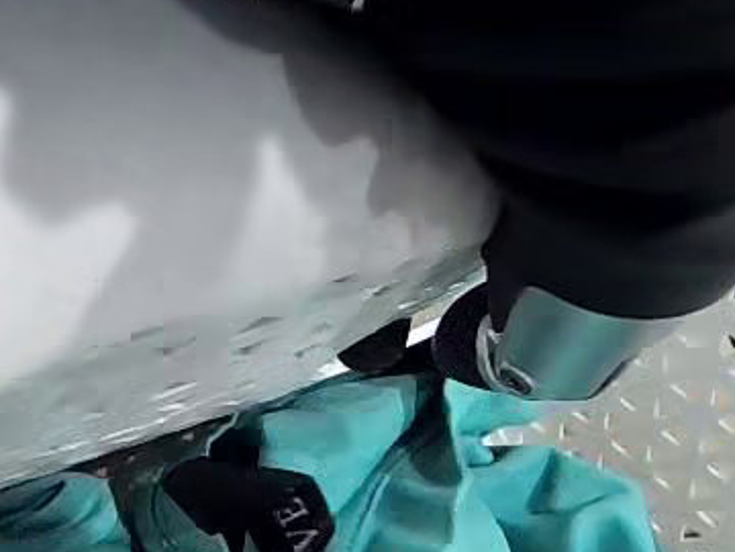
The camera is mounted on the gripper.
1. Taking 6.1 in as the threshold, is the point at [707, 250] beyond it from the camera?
no
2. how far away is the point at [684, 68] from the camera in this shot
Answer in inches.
2.1 in
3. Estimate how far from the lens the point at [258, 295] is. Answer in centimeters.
6.1 cm
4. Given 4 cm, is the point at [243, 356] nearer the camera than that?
no
